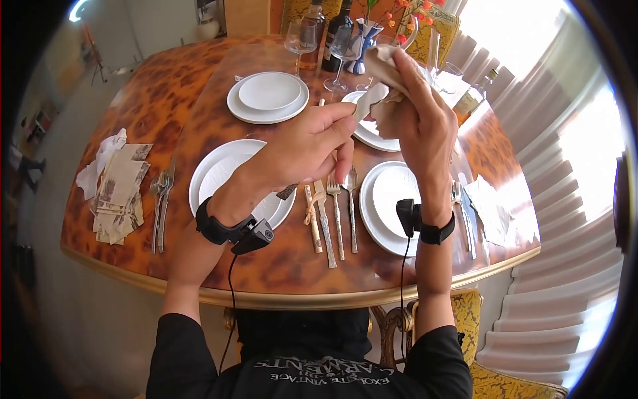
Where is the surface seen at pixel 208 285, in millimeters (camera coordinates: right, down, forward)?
(-219, 165, 340)

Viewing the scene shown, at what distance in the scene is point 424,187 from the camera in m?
0.234

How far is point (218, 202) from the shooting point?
20.2cm

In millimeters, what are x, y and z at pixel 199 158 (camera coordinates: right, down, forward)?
(-285, -106, 426)

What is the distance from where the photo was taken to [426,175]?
8.63 inches

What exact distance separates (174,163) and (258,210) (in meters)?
0.271

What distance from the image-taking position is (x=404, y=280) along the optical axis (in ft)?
1.274

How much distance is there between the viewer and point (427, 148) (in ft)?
0.638

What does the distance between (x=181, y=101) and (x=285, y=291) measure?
0.621 metres

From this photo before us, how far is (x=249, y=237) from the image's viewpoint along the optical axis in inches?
9.44

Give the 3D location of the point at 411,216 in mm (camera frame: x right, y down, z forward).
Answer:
(146, 22, 296)

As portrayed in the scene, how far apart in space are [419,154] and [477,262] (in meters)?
0.453

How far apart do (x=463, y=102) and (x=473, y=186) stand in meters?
0.323

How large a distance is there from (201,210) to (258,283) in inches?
7.92

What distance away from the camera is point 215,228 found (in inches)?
8.54

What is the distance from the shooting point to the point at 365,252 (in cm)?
40.5

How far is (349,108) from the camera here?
0.199 meters

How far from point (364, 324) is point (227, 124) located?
70.7 centimetres
